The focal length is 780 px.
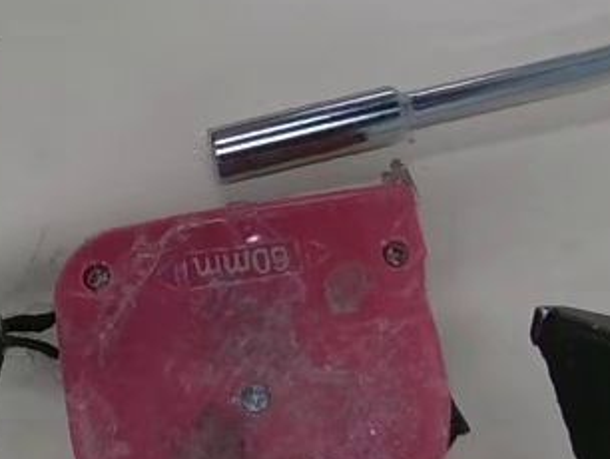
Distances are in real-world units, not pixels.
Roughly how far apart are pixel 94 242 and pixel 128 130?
31 mm

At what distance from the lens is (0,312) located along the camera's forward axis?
0.131 metres

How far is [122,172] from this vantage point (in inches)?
5.55

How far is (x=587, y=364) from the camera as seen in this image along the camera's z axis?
0.096 metres

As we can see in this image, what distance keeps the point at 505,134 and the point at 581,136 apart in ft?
0.048

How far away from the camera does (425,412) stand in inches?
4.76

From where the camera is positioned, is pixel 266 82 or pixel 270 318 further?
pixel 266 82

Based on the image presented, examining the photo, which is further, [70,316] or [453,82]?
[453,82]

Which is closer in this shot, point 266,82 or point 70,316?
point 70,316

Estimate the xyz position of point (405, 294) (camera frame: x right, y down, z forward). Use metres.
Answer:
(0.015, 0.010, 0.124)

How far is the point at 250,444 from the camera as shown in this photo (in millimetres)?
115

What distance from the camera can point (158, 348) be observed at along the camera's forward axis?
0.382 ft

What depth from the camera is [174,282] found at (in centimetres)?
11.9

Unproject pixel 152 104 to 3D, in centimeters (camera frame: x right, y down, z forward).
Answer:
(-2.8, -2.3, 14.5)

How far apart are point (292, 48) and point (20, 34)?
5.1 cm

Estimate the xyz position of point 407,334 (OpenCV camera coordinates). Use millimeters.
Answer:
(16, 16, 123)

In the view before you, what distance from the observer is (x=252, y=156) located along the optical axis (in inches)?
5.47

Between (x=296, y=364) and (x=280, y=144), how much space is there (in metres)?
0.041

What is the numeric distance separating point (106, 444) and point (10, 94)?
68 millimetres

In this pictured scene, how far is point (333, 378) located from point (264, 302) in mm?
16

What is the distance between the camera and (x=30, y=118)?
140mm
